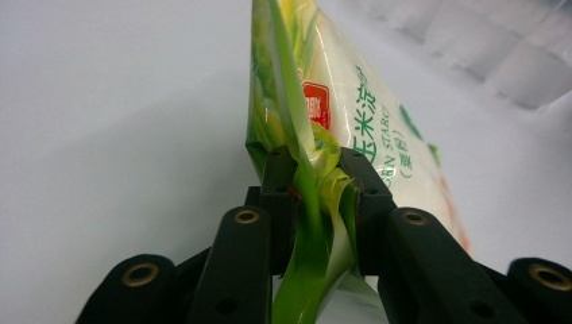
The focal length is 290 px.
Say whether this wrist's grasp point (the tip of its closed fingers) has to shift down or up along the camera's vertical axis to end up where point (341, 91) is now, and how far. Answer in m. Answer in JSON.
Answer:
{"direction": "up", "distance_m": 0.035}

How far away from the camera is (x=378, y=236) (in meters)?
0.072

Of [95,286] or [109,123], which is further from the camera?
[109,123]

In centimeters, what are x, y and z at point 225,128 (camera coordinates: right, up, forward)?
(-4.6, 2.6, 22.5)

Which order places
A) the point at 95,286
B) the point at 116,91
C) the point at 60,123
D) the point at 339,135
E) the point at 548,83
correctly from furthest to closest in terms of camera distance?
the point at 548,83 > the point at 116,91 > the point at 60,123 > the point at 95,286 > the point at 339,135

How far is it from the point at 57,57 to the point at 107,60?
3.9cm

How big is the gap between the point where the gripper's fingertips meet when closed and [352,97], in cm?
3.7

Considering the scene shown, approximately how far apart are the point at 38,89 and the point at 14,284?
146 mm

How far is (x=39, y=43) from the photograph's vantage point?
0.815ft

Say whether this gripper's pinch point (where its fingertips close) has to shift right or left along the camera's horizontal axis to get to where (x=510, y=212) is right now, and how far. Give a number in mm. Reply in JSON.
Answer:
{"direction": "right", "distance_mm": 157}

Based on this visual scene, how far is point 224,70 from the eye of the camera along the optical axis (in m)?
0.259

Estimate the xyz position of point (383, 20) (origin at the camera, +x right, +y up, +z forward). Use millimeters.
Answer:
(111, 161, 332)

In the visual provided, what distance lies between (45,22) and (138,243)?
9.30 inches

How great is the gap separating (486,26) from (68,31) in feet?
1.231

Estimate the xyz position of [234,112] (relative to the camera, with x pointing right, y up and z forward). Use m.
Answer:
(-0.042, 0.040, 0.235)

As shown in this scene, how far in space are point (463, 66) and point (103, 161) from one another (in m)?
0.338

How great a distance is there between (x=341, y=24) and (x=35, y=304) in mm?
338

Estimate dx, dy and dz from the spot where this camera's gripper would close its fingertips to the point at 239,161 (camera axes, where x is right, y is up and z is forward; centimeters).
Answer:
(-4.3, 0.8, 9.8)

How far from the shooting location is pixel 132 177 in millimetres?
195

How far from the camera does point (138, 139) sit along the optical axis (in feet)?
0.691

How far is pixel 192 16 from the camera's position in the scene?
294 millimetres

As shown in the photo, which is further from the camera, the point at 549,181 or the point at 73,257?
the point at 549,181

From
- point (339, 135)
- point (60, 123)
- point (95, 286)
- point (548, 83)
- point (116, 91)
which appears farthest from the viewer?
point (548, 83)

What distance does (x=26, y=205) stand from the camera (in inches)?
6.93

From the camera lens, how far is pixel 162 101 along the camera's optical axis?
9.12 inches

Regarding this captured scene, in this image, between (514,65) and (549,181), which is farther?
(514,65)

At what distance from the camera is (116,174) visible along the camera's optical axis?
194 mm
